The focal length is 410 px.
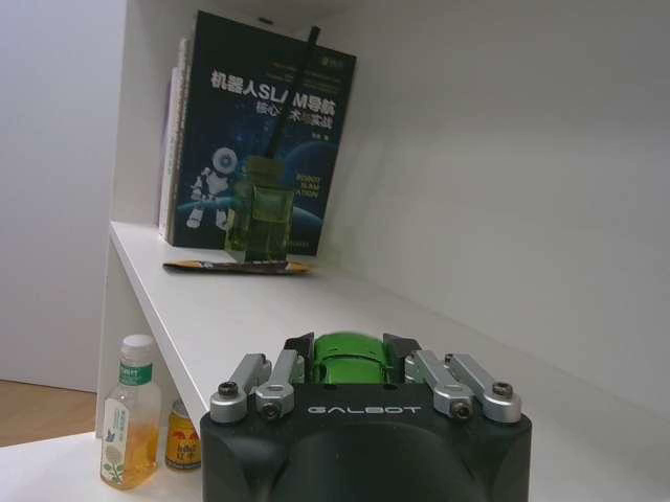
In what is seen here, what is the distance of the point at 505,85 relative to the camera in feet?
1.074

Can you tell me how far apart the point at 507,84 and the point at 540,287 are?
0.536 feet

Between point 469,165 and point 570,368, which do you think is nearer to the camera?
point 570,368

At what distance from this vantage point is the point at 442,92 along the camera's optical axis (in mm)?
383

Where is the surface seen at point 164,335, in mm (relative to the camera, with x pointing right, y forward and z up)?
(-99, 246, -49)

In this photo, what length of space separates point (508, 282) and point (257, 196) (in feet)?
0.814

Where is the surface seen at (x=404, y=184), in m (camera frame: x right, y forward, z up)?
(0.078, 0.423, 0.072)

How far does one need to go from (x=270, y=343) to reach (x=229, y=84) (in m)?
0.330

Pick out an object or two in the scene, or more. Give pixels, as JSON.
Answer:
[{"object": "green toy car", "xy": [351, 359]}]

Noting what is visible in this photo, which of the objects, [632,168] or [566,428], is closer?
[566,428]

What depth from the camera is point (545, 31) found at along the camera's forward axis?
0.300 m

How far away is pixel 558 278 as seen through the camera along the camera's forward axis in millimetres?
287

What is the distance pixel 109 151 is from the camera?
5.742 ft

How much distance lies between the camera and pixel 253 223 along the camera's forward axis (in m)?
0.423

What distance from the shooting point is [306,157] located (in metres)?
0.516

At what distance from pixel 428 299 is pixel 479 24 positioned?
247 mm

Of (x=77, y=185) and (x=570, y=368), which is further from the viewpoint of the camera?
(x=77, y=185)

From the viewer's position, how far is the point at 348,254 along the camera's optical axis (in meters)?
0.503
